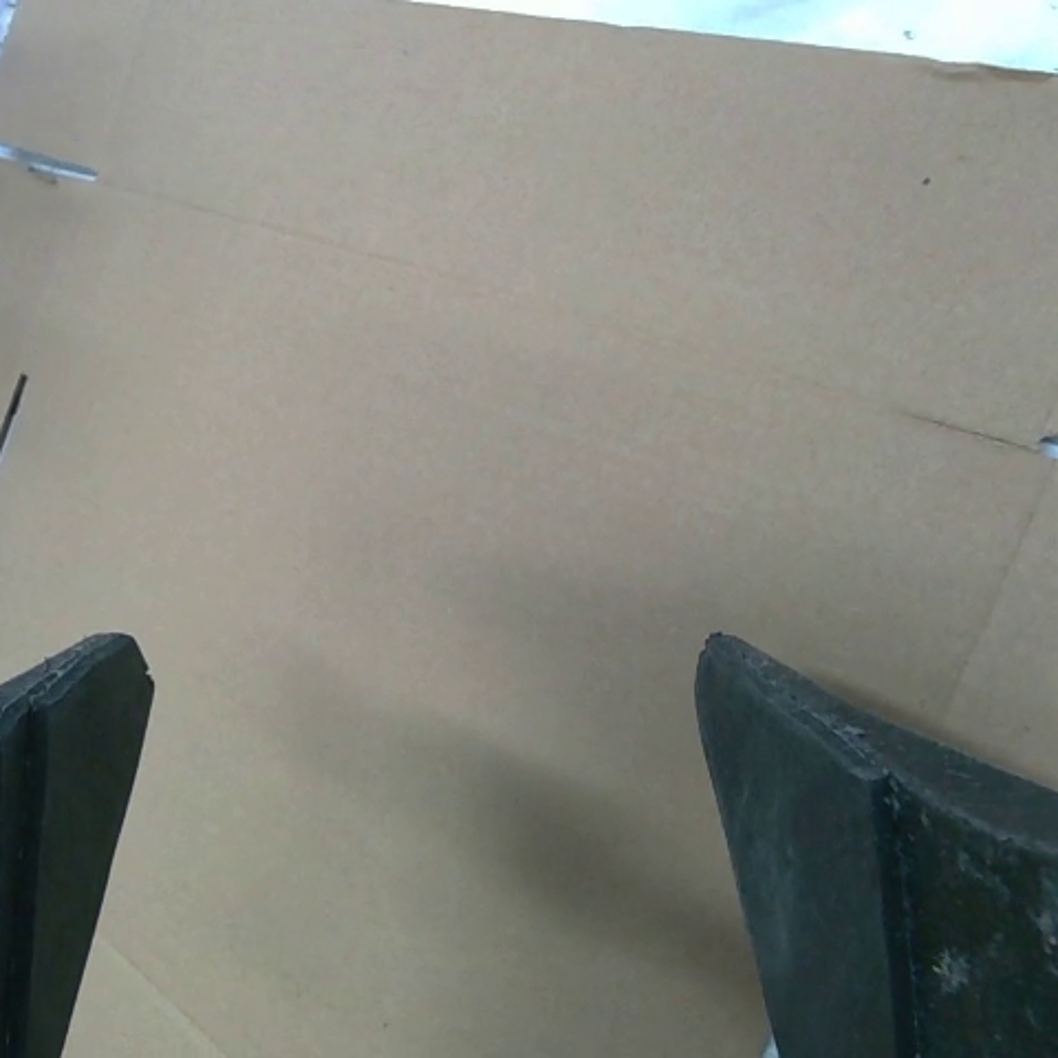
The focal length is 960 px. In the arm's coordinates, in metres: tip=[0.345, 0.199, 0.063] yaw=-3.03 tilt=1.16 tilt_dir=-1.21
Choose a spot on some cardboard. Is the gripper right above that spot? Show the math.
Cardboard: at (525, 347)
Spot straight below the gripper: (547, 675)
Offset right in the picture ≈ -0.001 m
Offset up in the picture ≈ 0.069 m
Picture right, in the arm's axes = (cos(yaw), sin(yaw)) = (cos(-3.03), sin(-3.03)) = (-0.994, -0.111)
Picture up, in the arm's axes = (-sin(yaw), cos(yaw)) = (0.111, -0.994)
Move = offset right × picture right + offset up × picture up = -0.001 × (-0.994, -0.111) + 0.069 × (0.111, -0.994) = (0.009, -0.068) m
Target = tip + move = (0.345, 0.199) + (0.009, -0.068) = (0.354, 0.131) m
Length of the move = √(0.009² + (-0.068)²) = 0.069 m
Lined up (within 0.02 m)? 0.069 ≥ 0.02, so no
